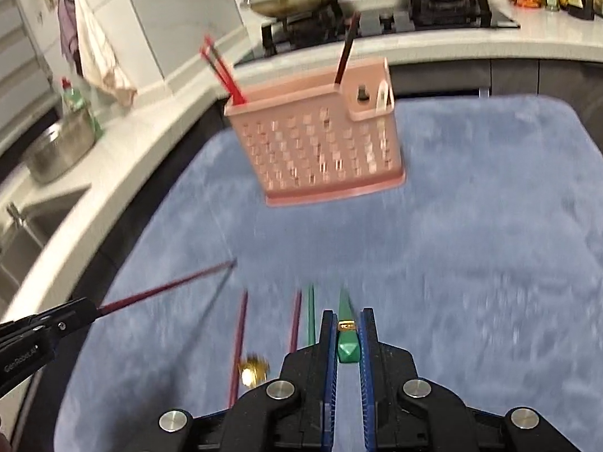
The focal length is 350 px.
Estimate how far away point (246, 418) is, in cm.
6.4
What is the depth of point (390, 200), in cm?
41.4
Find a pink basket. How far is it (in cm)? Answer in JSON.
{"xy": [314, 139], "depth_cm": 37.8}
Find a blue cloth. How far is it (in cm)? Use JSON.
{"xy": [510, 265], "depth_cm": 31.4}
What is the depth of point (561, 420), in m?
0.204
